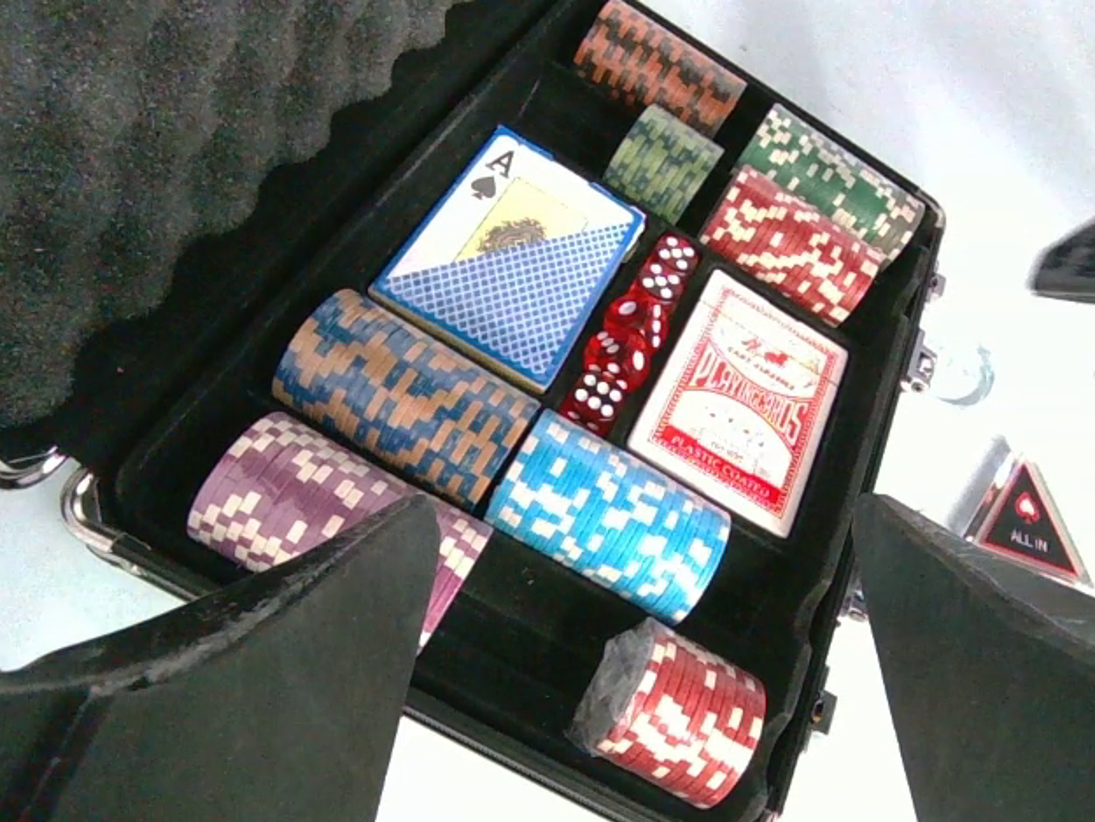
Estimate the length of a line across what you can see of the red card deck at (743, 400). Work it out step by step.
Physical size ≈ 6.5 cm
Edge pixels: (667, 361), (820, 439)
Apparent size = √((820 − 667)² + (439 − 361)²) = 172 px
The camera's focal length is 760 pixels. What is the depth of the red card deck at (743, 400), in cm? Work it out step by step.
Distance = focal length × physical size / apparent size = 760 × 6.5 / 172 = 28.7 cm
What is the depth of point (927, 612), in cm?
10.9
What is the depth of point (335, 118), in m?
0.245
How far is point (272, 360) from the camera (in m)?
0.213
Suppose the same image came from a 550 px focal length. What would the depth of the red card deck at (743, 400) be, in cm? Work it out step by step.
Distance = focal length × physical size / apparent size = 550 × 6.5 / 172 = 20.8 cm
